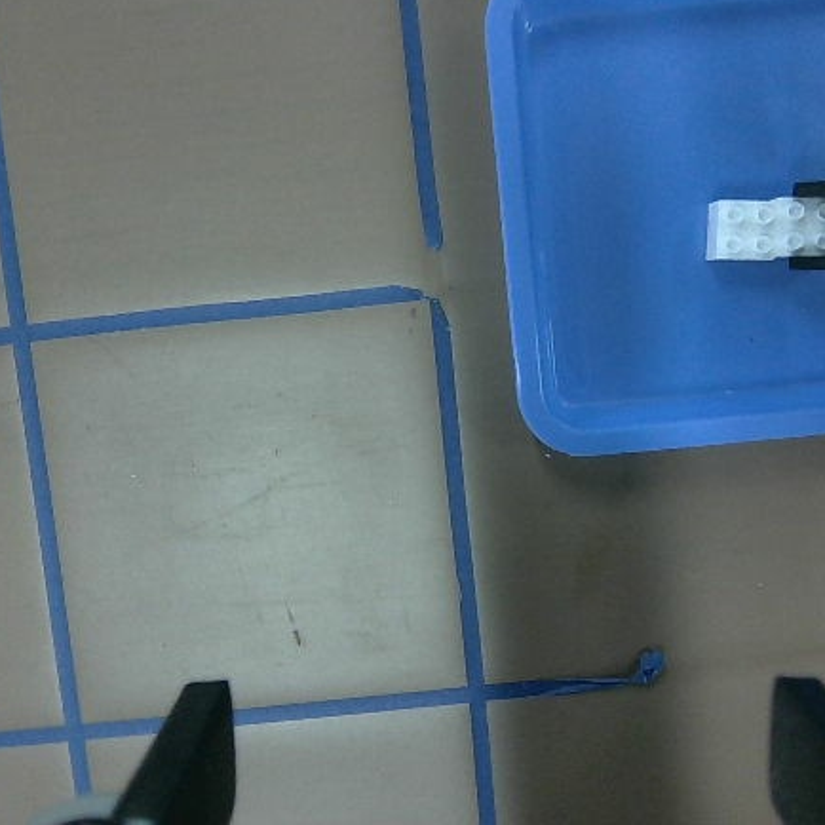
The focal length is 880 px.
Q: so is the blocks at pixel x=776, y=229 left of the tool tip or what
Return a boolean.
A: False
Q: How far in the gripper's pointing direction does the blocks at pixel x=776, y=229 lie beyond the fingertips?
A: Roughly 13.0 in
